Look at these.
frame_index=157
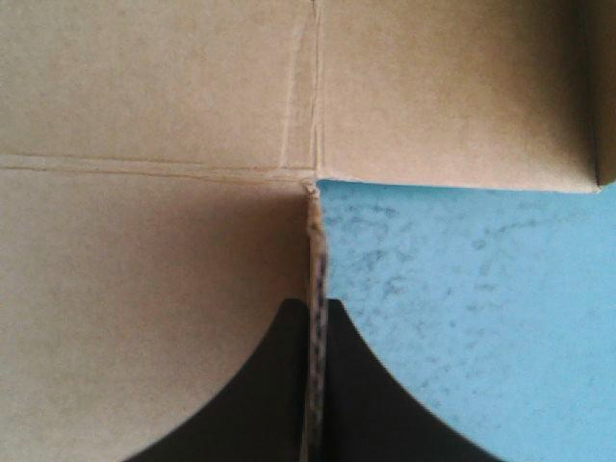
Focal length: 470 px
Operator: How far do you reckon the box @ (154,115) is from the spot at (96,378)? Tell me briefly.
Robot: Estimated: 91 millimeters.
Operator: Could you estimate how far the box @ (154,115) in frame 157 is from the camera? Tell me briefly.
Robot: Around 164 millimeters.
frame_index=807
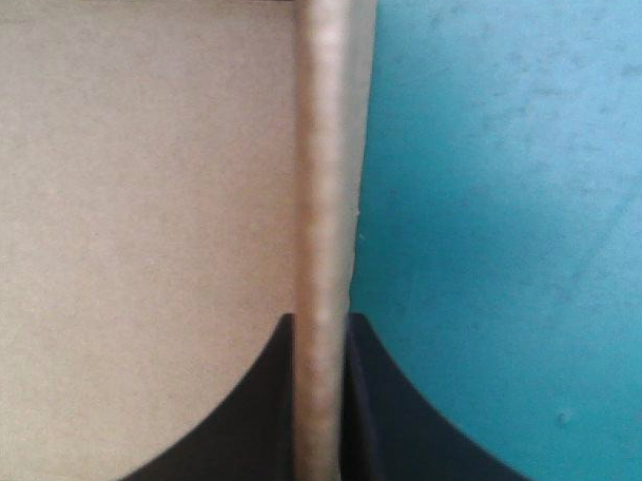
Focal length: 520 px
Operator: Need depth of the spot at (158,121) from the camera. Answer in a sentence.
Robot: It's about 152 millimeters away.
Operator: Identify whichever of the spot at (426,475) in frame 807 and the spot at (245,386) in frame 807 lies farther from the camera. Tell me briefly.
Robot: The spot at (245,386) in frame 807, by depth.
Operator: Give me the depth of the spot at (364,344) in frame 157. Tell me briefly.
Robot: Around 96 millimeters.
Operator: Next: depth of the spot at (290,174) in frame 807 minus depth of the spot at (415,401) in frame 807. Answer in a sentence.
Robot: The spot at (290,174) in frame 807 is farther by 67 millimeters.
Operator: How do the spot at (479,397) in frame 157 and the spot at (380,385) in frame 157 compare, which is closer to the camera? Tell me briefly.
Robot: Closer: the spot at (380,385) in frame 157
